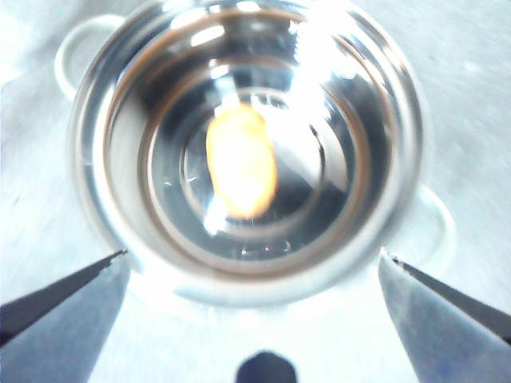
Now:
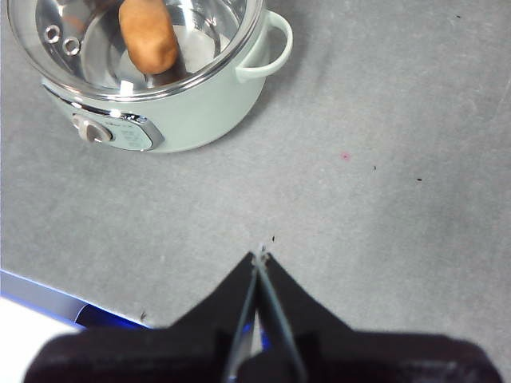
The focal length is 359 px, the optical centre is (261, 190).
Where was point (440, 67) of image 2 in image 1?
out of view
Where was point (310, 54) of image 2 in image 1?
[433, 175]
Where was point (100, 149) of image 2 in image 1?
hidden
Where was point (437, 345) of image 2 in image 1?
on the gripper
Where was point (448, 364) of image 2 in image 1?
on the gripper
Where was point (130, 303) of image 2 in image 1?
out of view
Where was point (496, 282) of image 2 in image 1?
out of view
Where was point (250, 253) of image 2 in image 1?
on the gripper
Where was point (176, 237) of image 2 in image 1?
out of view
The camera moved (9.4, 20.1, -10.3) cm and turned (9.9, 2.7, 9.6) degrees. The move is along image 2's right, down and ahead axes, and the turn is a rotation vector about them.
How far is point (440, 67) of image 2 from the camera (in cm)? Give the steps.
Same point in image 1: out of view, so can't triangulate
Depth by eye ≈ 46.8 cm
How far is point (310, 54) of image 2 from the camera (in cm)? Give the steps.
Same point in image 1: (433, 175)
Lens distortion: small
Corrected for the turn = (433, 175) rotated by (-9.9, -2.7, -9.6) degrees = (413, 210)
Parallax in y = 210 − 54 = 156 px
Pixels from centre = 210 − 190 = 20 px
Depth = (focal length × move down − pixels from centre × move ahead) ÷ parallax = (359 × 20.1 − 20 × (-10.3)) ÷ 156 = (7215.9 − (-206)) ÷ 156 = 7421.9 ÷ 156 = 47.6 cm
